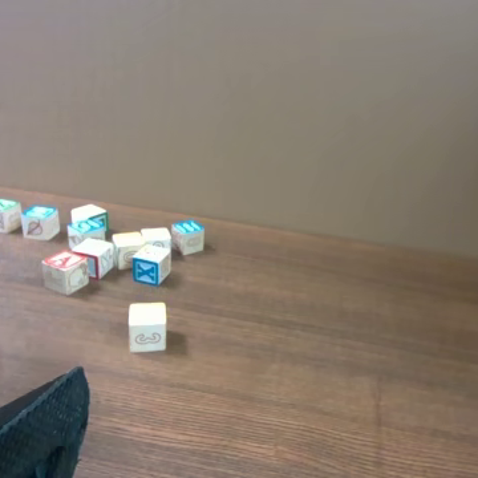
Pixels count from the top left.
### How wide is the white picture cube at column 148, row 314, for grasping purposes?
2.9 cm, roughly.

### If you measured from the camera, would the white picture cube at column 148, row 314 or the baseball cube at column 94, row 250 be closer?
It looks like the white picture cube is nearer.

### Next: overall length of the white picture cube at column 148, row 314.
around 4.0 cm

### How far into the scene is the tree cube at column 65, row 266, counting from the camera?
Estimated at 42.0 cm.

